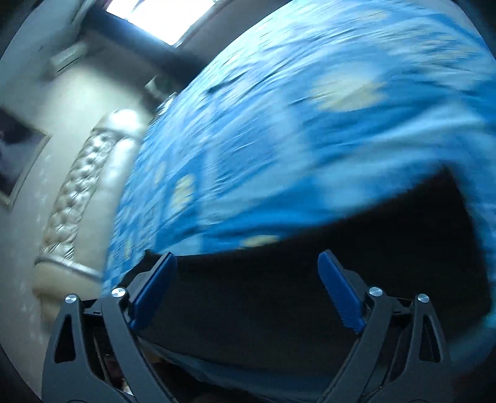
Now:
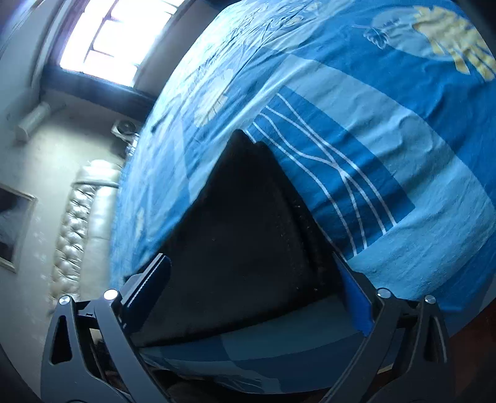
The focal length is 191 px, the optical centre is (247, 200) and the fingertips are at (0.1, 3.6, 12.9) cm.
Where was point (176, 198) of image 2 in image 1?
[285, 186]
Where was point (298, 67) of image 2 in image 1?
[475, 118]
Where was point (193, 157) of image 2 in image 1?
[325, 144]
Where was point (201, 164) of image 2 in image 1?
[349, 158]
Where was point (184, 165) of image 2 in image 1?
[305, 149]
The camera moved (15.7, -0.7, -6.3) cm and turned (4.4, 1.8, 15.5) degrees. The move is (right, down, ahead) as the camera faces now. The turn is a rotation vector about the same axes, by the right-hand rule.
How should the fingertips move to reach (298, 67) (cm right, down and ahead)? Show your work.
In image 1: (475, 118)
Lens distortion: too large to triangulate
Depth by eye ≈ 16.0 cm
Right of the camera ≈ 5.3 cm
Down from the camera ≈ -14.0 cm
Offset = (right, down, depth) − fingertips = (5.3, -14.0, 16.0) − (0.1, 3.6, 12.9) = (5.2, -17.6, 3.1) cm
Between the fingers? no
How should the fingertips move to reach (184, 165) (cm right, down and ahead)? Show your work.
In image 1: (305, 149)
Lens distortion: small
Without the rotation = (305, 149) rotated by (-4.4, -1.8, -15.5) degrees = (284, 152)
Shift in x = 284 − 184 = 100 px
Pixels from centre = 284 − 247 = 37 px
Depth = (focal length × move right − pixels from centre × move ahead) ÷ shift = (191 × 15.7 − 37 × (-6.3)) ÷ 100 = (2998.7 − (-233.1)) ÷ 100 = 3231.8 ÷ 100 = 32.3 cm
Right of the camera ≈ -11.2 cm
Down from the camera ≈ -6.2 cm
Offset = (right, down, depth) − fingertips = (-11.2, -6.2, 32.3) − (0.1, 3.6, 12.9) = (-11.3, -9.8, 19.4) cm
Between the fingers? no
